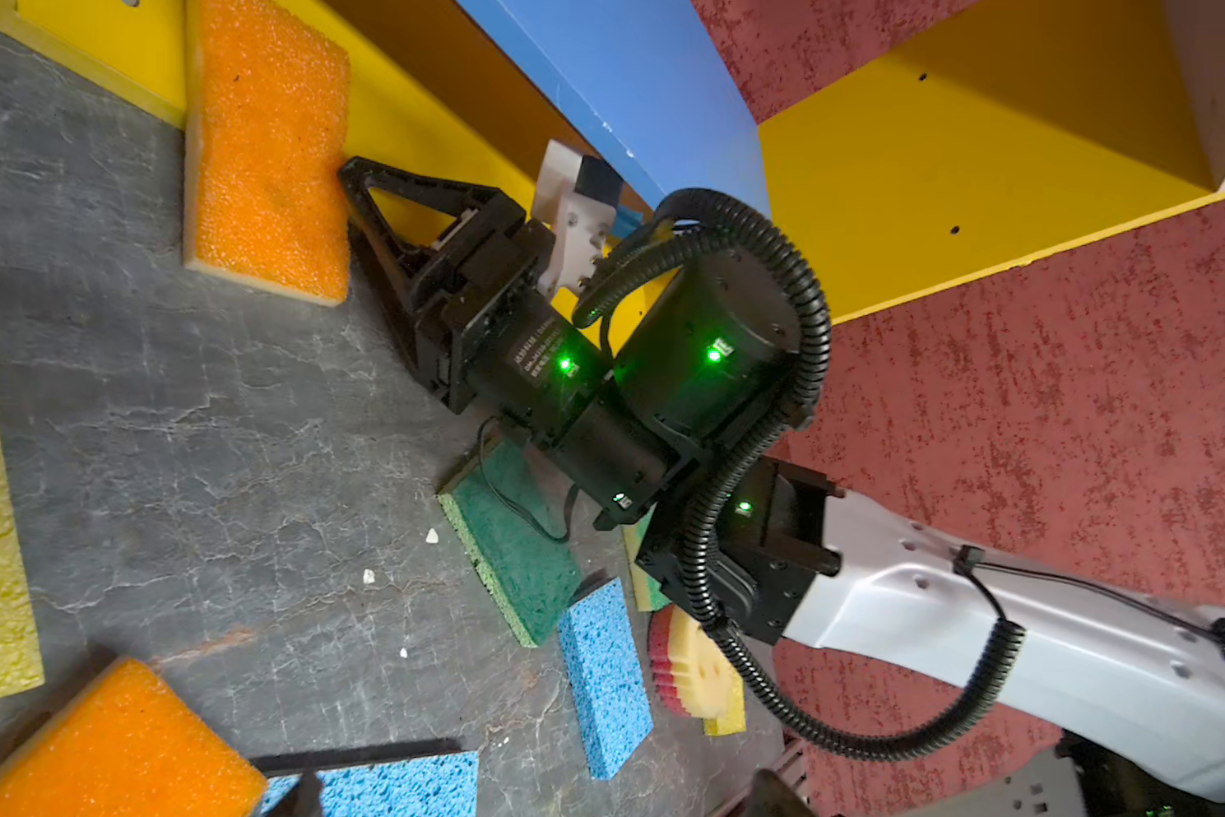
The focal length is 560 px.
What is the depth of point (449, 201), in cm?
26.4
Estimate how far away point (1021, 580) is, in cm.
24.7
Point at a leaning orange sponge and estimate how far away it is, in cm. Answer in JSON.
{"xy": [265, 142], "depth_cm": 25.2}
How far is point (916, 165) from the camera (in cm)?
43.9
